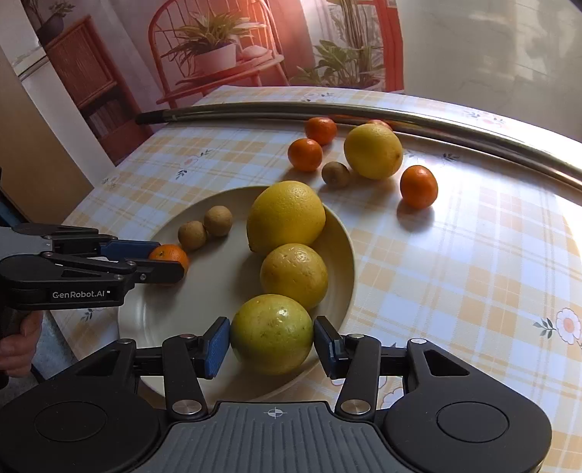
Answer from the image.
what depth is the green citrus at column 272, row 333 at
124 millimeters

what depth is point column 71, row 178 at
937 millimeters

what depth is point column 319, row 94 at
453 millimeters

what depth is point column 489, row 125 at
314 millimeters

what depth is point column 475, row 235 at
210 millimeters

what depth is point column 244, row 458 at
38 millimeters

